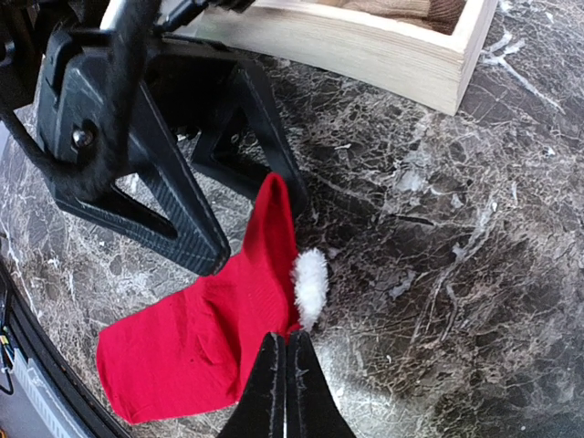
I need to know which is nearer the camera, the surface at (347, 188) or the surface at (87, 64). Answer in a sentence.
Answer: Between the surface at (87, 64) and the surface at (347, 188), the nearer to the camera turns out to be the surface at (87, 64).
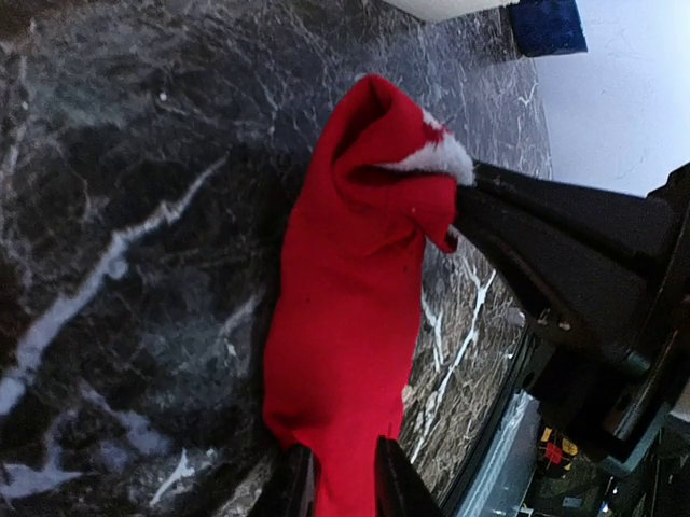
I need to know which is nearer the camera, the surface at (472, 142) or the surface at (274, 431). Answer in a sentence.
Answer: Between the surface at (274, 431) and the surface at (472, 142), the nearer to the camera turns out to be the surface at (274, 431).
